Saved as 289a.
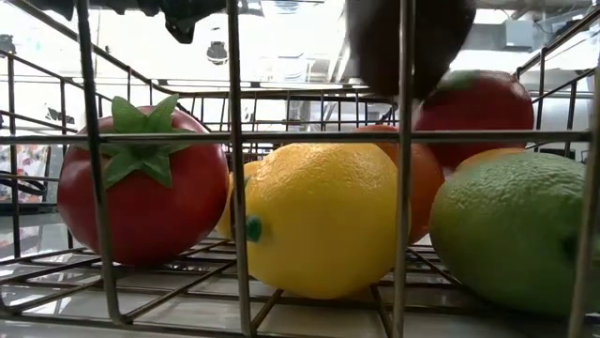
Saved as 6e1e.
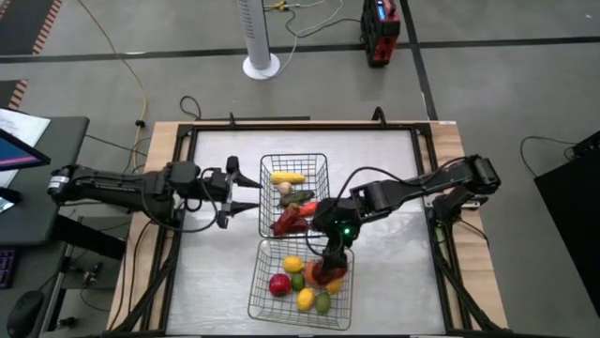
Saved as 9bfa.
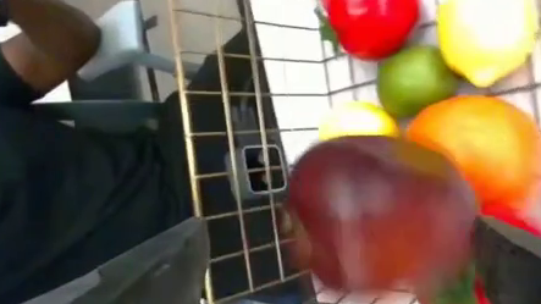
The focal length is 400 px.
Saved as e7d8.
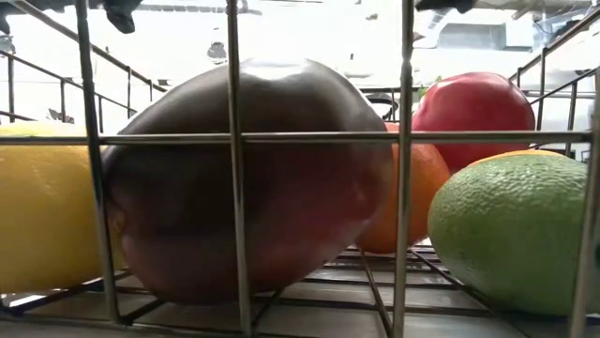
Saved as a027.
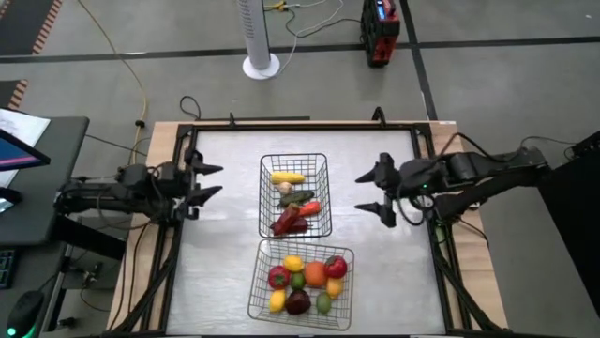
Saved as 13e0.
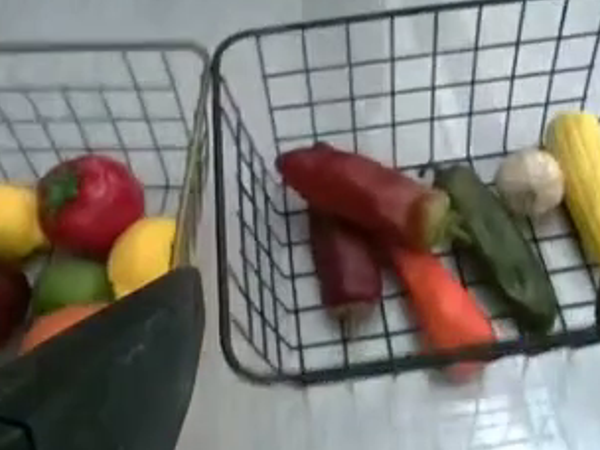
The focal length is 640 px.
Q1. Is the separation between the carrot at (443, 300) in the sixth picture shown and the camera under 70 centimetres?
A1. yes

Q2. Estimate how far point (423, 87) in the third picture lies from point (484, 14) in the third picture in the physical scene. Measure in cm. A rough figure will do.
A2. About 5 centimetres, straight-line.

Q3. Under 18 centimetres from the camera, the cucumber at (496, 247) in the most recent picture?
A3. no

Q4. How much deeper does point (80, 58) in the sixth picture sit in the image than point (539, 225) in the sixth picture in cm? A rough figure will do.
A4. Roughly 13 centimetres farther from the camera.

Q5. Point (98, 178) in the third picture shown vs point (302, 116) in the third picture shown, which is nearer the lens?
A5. Point (302, 116) in the third picture shown is closest.

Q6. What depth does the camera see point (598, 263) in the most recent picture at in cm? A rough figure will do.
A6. That's 41 centimetres.

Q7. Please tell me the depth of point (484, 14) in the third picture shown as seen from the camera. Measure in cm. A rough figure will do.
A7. I'd say 21 centimetres.

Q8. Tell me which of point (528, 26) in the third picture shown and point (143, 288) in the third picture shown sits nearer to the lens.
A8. Pretty sure it's point (143, 288) in the third picture shown.

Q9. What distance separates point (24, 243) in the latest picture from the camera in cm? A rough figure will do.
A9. Roughly 44 centimetres.

